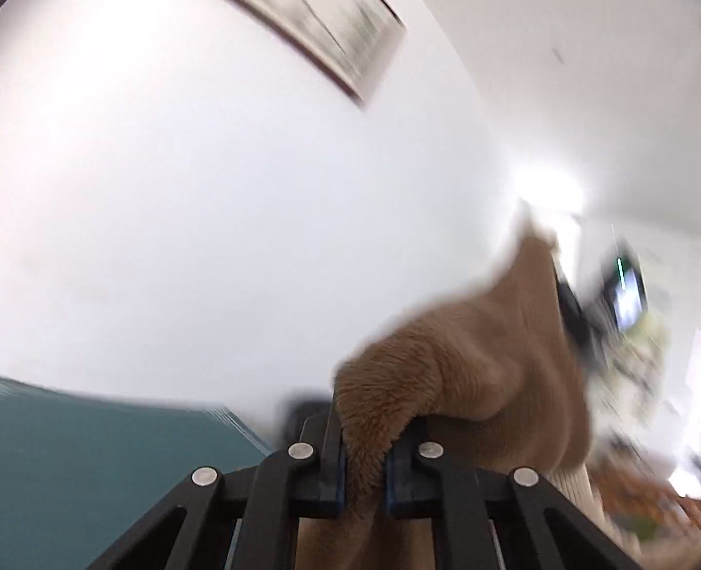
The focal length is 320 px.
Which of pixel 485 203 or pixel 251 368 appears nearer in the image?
pixel 251 368

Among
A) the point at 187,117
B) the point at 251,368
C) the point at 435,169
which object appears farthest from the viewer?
the point at 435,169

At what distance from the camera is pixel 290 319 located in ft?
3.438

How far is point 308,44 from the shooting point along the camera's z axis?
0.842m

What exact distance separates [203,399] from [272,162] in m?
0.744

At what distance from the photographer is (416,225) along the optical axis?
4.836 feet

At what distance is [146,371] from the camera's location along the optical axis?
704 mm

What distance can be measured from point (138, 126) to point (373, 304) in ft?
3.627

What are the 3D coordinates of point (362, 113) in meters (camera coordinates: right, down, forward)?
(0.040, -0.664, 1.094)

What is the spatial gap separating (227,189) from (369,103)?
67.9 centimetres

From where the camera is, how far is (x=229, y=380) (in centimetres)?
90.5

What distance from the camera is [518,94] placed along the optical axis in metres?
1.579

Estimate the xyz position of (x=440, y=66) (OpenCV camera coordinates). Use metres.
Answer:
(0.478, -1.225, 1.401)

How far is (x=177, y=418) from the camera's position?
787 millimetres

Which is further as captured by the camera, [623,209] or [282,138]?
[623,209]

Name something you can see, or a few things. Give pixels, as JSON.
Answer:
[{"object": "raised brown fleece garment", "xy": [472, 378]}]

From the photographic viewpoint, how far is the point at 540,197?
2587mm

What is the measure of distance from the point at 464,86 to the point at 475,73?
130 millimetres
